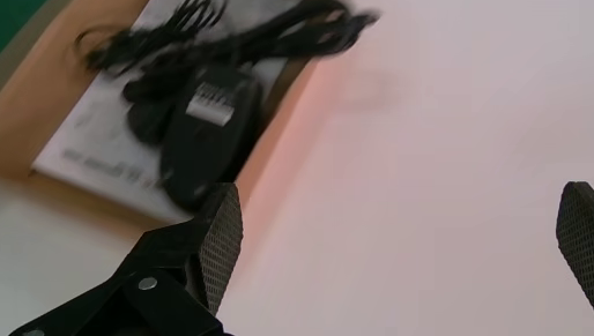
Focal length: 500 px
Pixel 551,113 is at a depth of 36.1 cm.
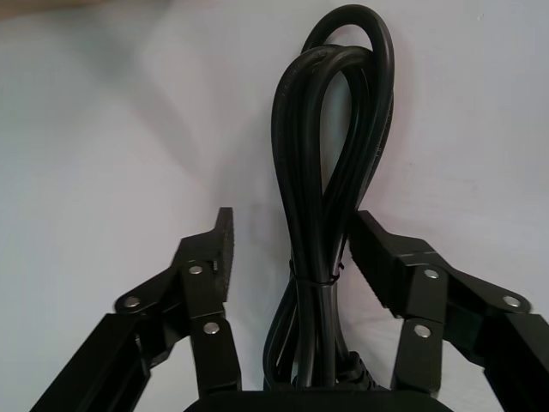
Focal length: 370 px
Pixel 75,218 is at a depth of 22.3 cm.
